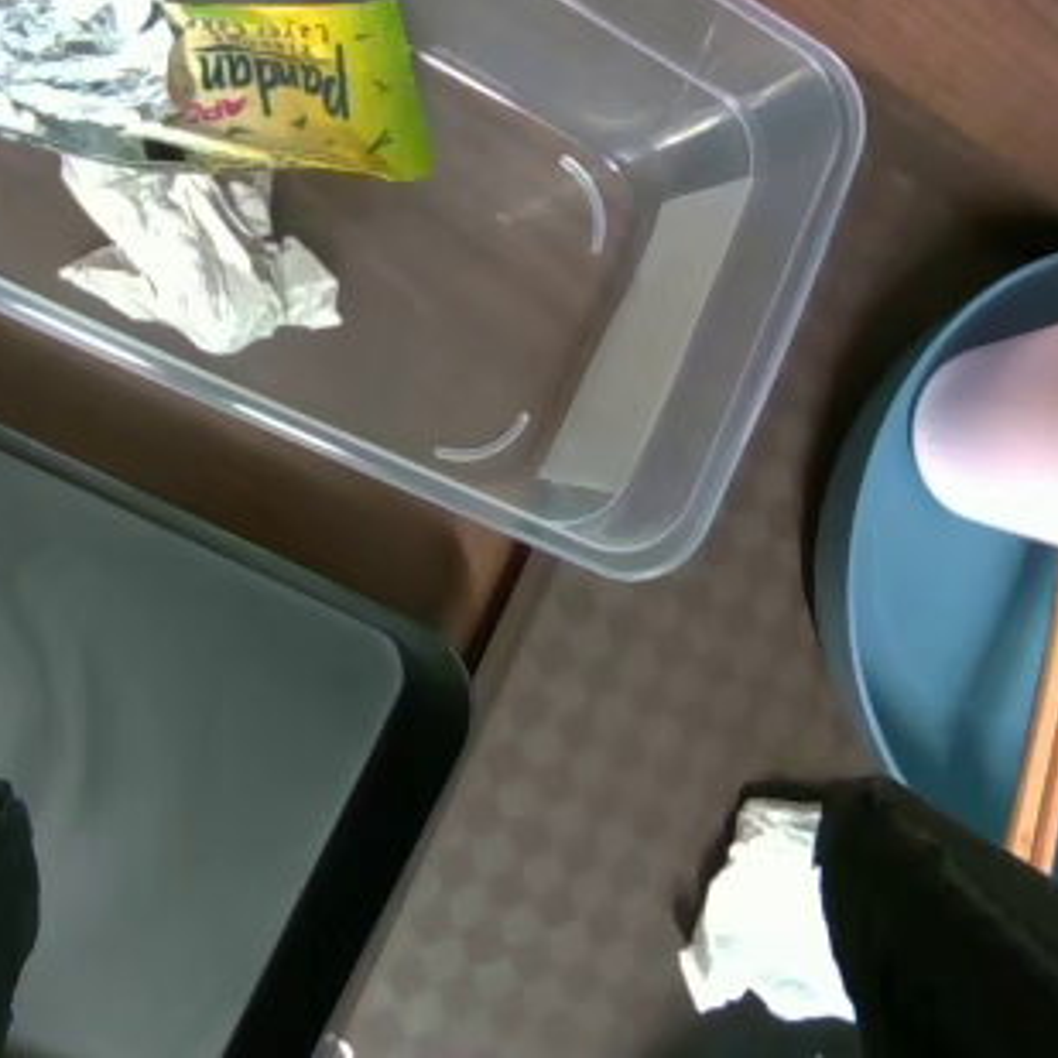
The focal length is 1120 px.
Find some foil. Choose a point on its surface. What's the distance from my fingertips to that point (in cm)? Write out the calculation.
Where the fingertips would meet: at (412, 837), depth ≈ 9.5 cm
Foil: at (196, 272), depth ≈ 27.7 cm
Forward = object depth - fingertip depth = 27.7 - 9.5 = 18.2 cm
Right of the fingertips ≈ -5.5 cm
Down from the fingertips ≈ -7.6 cm
Straight-line distance = √(forward² + right² + down²) = √(18.2² + (-5.5)² + (-7.6)²) = 20.5 cm
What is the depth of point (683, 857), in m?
0.353
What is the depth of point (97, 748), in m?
0.310
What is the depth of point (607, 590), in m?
0.346
